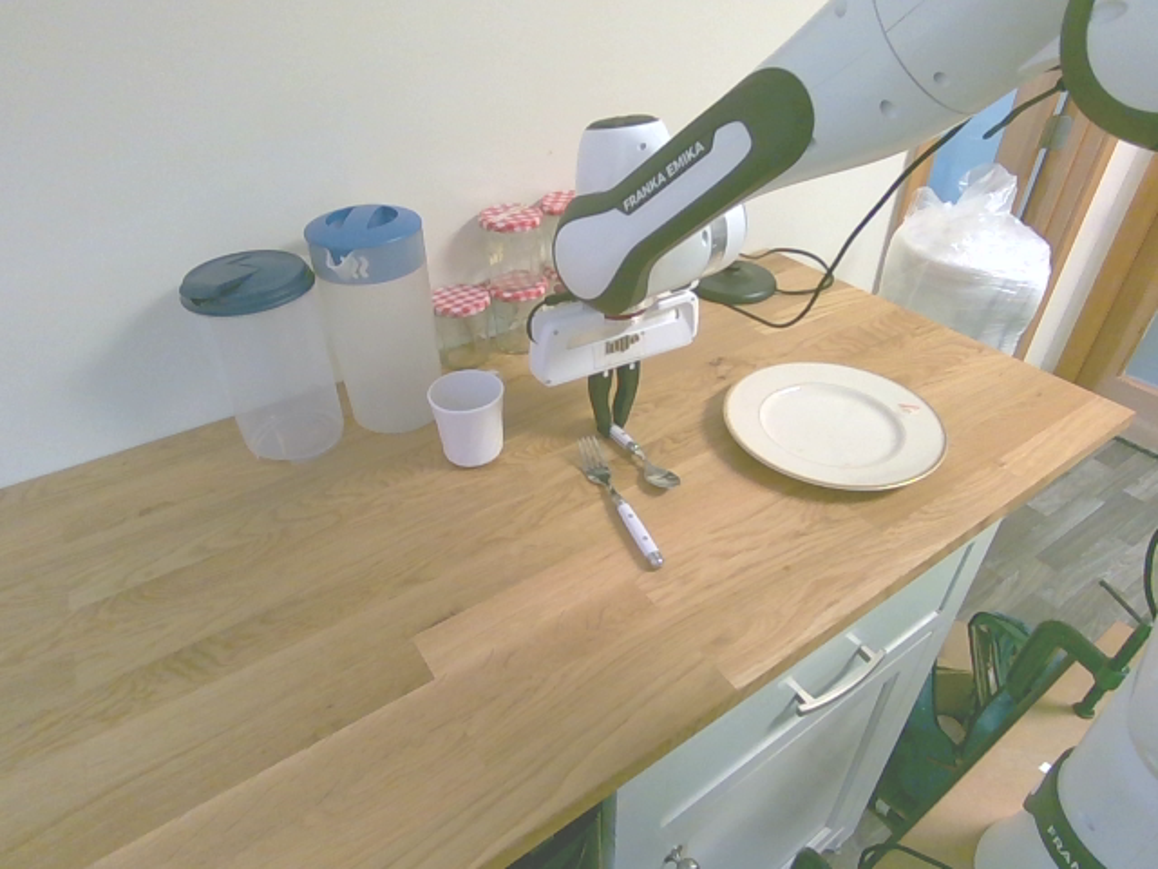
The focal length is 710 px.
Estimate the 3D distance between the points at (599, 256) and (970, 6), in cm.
27.5
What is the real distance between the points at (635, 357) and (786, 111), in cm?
38.3
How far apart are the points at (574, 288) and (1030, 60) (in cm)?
32.9
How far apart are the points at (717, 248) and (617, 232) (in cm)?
11.3
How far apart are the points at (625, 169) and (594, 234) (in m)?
0.121
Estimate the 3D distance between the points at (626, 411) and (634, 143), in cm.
31.1
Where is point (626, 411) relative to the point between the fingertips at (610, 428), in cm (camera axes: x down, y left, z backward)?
-1.9, -1.8, 1.7
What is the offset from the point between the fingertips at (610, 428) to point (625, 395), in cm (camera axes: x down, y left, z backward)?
-3.7, -1.5, 3.2
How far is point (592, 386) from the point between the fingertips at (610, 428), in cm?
7.1
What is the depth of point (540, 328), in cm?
71.4
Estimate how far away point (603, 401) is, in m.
0.802
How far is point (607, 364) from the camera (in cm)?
76.6
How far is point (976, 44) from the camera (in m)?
0.366
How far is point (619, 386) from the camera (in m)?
0.814
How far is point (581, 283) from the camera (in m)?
0.570
